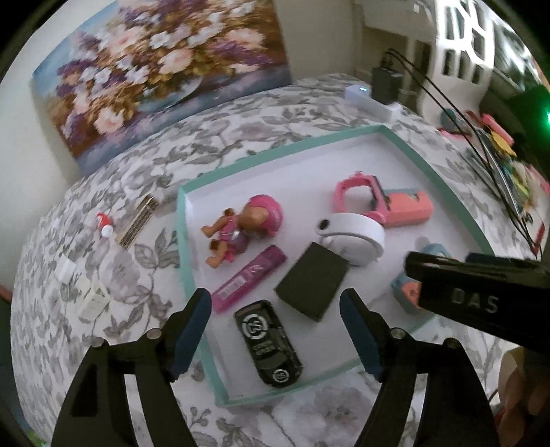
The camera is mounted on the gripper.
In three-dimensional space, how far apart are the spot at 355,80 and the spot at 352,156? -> 36.5 cm
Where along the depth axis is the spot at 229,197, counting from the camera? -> 24.7 cm
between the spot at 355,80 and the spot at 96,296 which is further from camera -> the spot at 355,80
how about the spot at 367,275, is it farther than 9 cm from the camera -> yes
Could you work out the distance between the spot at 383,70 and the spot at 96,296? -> 55.0 cm
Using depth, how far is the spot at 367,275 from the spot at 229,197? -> 17.5 cm
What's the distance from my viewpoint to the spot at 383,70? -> 23.6 cm
